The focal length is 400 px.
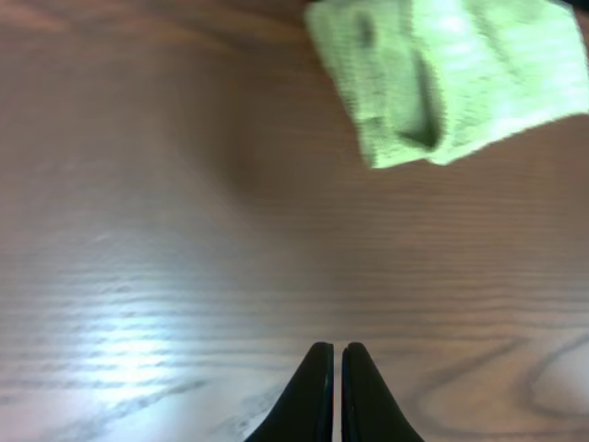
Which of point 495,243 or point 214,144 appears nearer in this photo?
point 214,144

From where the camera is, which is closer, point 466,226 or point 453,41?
point 453,41

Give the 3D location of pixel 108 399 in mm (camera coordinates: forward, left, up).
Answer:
(219, 97, -94)

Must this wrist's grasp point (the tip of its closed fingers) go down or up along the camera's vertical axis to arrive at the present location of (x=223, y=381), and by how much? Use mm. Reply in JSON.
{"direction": "down", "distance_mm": 57}

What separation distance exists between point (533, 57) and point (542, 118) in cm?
3.4

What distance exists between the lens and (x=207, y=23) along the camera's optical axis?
20.9 centimetres

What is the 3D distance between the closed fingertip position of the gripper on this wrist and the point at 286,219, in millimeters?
138

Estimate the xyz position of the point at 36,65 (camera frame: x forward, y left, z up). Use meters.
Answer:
(0.197, 0.119, 0.072)

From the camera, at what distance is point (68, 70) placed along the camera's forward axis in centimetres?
20.0

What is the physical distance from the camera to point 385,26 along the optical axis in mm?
186

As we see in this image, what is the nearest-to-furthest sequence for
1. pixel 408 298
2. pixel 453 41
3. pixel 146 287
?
pixel 453 41 → pixel 146 287 → pixel 408 298

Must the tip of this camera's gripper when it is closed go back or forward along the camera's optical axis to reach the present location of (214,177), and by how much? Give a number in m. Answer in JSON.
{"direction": "forward", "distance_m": 0.123}

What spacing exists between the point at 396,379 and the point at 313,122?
17.1 cm

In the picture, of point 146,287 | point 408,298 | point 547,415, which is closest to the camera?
point 146,287

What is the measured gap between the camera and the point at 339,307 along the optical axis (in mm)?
240

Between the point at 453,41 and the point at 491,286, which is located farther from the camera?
the point at 491,286

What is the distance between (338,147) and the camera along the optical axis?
0.754 ft

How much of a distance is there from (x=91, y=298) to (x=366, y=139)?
16.5cm

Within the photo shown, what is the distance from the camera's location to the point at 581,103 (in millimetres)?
224

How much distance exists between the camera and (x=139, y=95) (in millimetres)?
207

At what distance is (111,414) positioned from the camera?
0.220 m

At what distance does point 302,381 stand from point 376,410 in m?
0.016

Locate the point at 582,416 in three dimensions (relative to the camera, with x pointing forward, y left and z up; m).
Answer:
(0.291, -0.228, -0.156)

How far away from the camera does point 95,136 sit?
0.672 ft

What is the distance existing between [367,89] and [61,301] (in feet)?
0.612

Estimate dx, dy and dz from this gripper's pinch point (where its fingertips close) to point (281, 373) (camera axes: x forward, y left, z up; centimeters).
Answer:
(14.2, 1.6, -5.6)

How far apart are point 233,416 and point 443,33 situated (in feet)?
0.780
